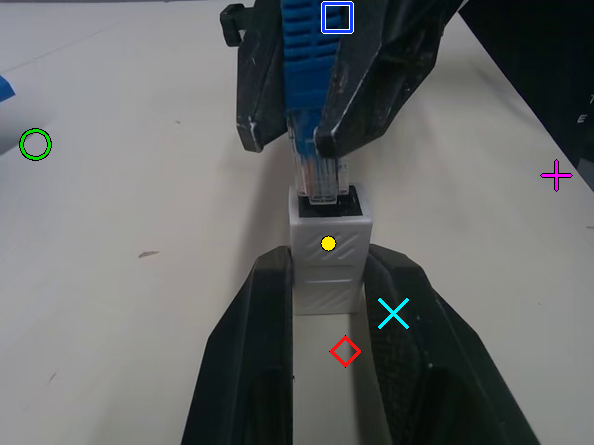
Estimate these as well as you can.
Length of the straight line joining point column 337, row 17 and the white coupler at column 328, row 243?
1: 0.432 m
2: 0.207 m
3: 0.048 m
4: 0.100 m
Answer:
3: 0.048 m
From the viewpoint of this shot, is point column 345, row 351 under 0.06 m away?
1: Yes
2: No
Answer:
2: No
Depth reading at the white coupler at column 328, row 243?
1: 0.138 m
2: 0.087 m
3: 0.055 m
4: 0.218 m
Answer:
2: 0.087 m
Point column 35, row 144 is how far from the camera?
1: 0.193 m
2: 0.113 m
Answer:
1: 0.193 m
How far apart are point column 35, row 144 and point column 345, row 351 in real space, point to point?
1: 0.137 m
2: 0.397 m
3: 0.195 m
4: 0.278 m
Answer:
3: 0.195 m
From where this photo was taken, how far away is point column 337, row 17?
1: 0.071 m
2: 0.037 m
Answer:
1: 0.071 m
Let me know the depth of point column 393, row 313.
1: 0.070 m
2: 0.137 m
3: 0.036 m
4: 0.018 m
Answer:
1: 0.070 m
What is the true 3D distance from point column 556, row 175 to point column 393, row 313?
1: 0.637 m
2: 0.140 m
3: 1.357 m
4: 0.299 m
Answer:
2: 0.140 m
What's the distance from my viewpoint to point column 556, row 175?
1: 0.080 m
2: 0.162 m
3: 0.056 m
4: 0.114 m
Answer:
2: 0.162 m
